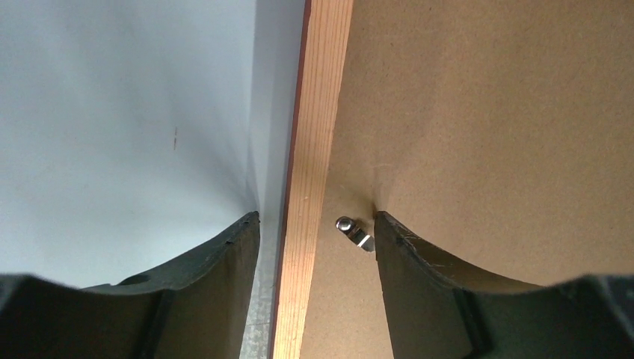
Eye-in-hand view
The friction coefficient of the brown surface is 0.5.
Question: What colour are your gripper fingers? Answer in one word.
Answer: Black

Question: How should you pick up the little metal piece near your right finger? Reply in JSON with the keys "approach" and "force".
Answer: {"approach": "centre the open fingers over it and close them across its narrow sides", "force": "light"}

Question: How much distance separates the camera from the point at x=356, y=232?
Answer: 15.8 centimetres

Question: Which is the more faraway one, pixel x=430, y=227 or pixel x=391, y=87?
Answer: pixel x=430, y=227

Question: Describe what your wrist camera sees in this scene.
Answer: Two dark gripper fingers reach in from the bottom of a slightly blurry view. A light wooden strip runs up between a pale surface on the left and a brown one on the right. A small shiny metal piece lies on the brown side, close to the right finger.

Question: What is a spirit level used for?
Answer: It is used to check whether a surface is perfectly horizontal or vertical.

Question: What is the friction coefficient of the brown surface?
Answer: It's 0.5.

